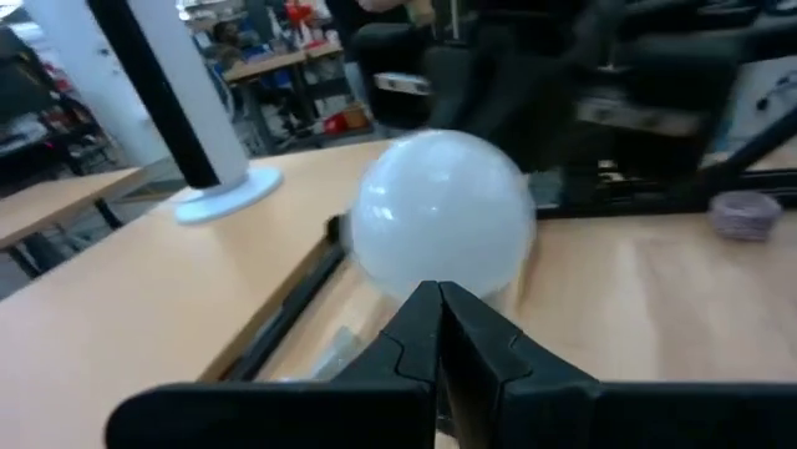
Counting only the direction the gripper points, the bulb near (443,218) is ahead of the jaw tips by 15 millimetres.
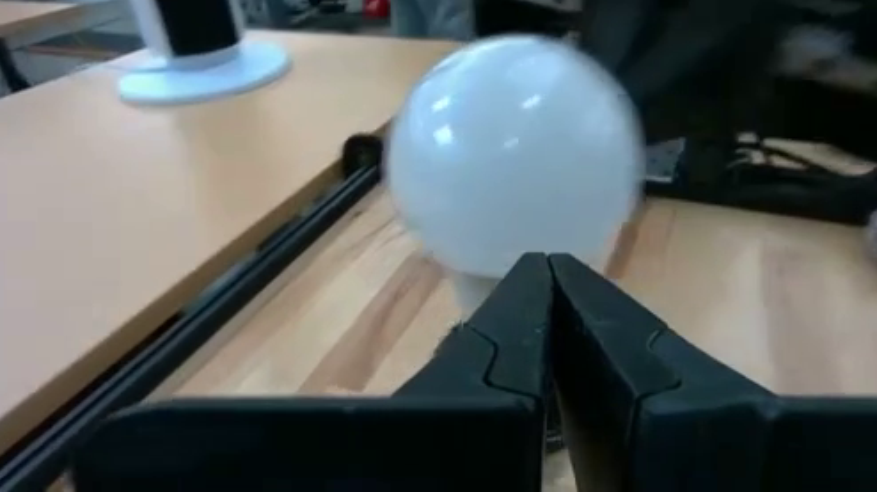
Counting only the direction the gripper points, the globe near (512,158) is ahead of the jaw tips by 8 millimetres.
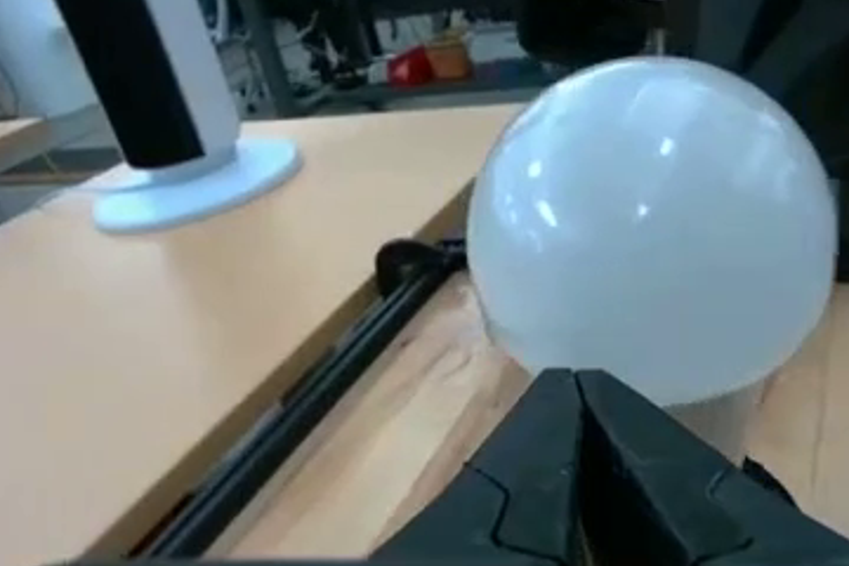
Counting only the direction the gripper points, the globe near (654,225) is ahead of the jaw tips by 18 millimetres.
